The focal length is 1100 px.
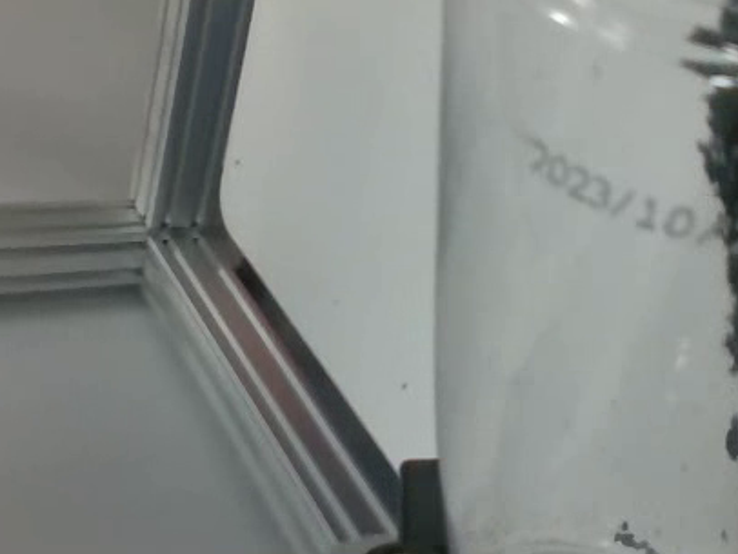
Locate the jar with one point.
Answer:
[637, 385]

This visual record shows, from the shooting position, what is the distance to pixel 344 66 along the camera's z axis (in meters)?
0.631

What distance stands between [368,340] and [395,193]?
0.296 ft

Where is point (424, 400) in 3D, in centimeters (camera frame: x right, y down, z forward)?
(3.0, 6.6, 58.5)

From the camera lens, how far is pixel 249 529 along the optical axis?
81.9cm

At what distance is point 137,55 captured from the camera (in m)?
1.502

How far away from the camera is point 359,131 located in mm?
623

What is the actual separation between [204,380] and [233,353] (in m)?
0.036

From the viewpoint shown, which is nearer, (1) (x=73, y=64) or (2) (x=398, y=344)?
(2) (x=398, y=344)

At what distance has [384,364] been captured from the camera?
2.025 ft

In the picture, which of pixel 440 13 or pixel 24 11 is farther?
pixel 24 11

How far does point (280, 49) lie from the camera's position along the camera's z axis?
69.6cm

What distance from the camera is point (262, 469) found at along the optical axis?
82.8cm

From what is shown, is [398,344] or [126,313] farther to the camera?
[126,313]

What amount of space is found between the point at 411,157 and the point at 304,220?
0.127 meters

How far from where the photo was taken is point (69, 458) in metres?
0.837

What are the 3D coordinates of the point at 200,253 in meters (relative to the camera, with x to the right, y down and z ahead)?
(-0.153, -0.021, 1.012)

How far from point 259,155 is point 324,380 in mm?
236
